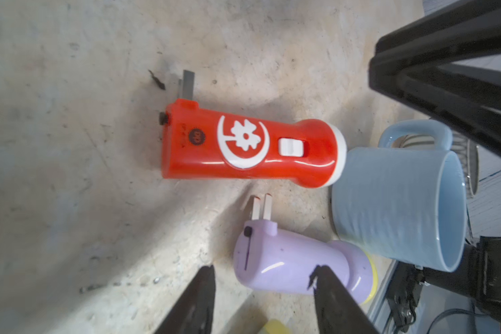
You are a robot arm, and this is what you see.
(1) to point at the plug at (x=188, y=84) how must the gripper move in left right and up down
Measure in cm.
Solution: left by 4.0 centimeters, then up by 5.9 centimeters
(2) Should the end effector go left or right so it's aligned with the lilac flashlight at (x=291, y=262)?
Solution: right
